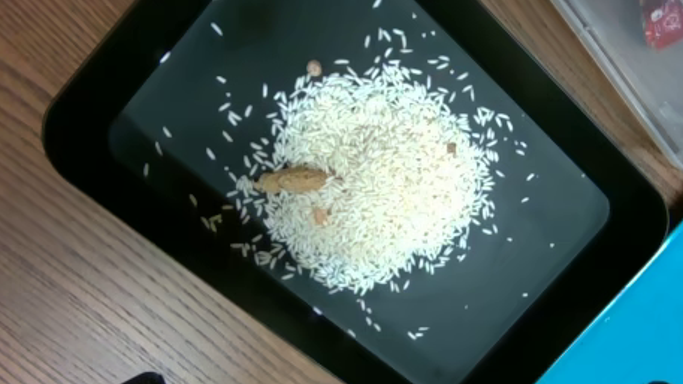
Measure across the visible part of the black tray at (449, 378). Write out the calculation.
Real span ≈ 18.7 cm
Edge pixels: (246, 308), (488, 14)
Span in the image = sqrt((488 - 246)^2 + (308 - 14)^2) = 381 px
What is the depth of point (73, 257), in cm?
26.0
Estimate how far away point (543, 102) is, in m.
0.257
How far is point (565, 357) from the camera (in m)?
0.312
